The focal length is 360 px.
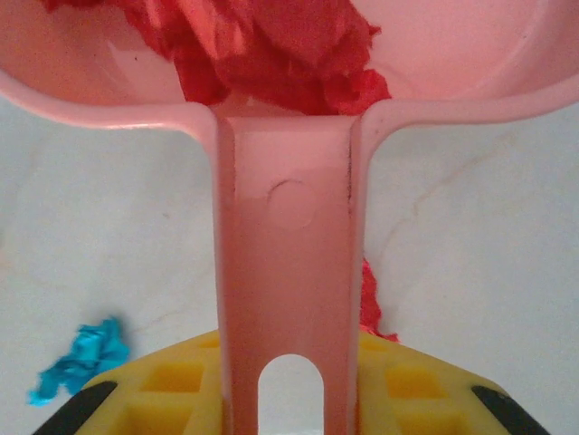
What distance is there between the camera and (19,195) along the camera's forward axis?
10.59 inches

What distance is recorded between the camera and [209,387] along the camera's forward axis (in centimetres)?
6.5

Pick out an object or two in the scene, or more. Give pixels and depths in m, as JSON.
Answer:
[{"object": "pink dustpan", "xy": [289, 272], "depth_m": 0.064}]

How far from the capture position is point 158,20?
0.089m

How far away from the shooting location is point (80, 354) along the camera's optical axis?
23.6cm

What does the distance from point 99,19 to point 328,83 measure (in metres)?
0.061

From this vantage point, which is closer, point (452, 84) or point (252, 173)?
point (252, 173)

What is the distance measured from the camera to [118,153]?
26.6cm

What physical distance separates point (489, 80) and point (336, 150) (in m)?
0.057

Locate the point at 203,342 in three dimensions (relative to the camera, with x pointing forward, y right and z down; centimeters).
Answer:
(8.2, -2.0, 2.9)

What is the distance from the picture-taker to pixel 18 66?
66mm

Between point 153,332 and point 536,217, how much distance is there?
27.1 cm

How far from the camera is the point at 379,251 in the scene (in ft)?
0.785

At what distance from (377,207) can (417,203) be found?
0.027m

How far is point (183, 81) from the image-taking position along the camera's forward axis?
93 mm

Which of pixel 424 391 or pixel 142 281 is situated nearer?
pixel 424 391

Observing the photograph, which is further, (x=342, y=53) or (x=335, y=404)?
(x=342, y=53)

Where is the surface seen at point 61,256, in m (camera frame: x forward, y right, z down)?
(0.260, -0.166, 0.028)
